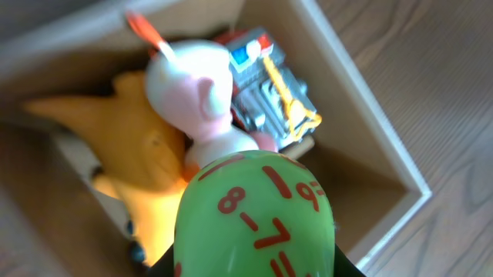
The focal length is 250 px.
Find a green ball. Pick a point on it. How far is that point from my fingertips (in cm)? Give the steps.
Where the fingertips would meet: at (246, 227), depth ≈ 9.5 cm
Green ball: at (256, 220), depth ≈ 6.3 cm
Forward = object depth − fingertip depth = 6.3 − 9.5 = -3.2 cm
Right of the fingertips ≈ 0.3 cm
Down from the fingertips ≈ -1.3 cm
Straight-line distance = √(forward² + right² + down²) = √((-3.2)² + 0.3² + (-1.3)²) = 3.5 cm
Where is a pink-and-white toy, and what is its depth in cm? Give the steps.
Position in the image: (189, 81)
Opposite edges: (153, 108), (229, 70)
Span in the image = √((229 − 153)² + (108 − 70)²) = 85 px
Physical span ≈ 5.2 cm
Depth = focal length × physical span / span in the image = 250 × 5.2 / 85 = 15.3 cm
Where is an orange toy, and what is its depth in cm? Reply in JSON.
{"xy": [134, 141], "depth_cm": 15.2}
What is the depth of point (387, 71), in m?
0.28
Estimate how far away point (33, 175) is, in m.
0.14
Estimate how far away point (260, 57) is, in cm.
17.1
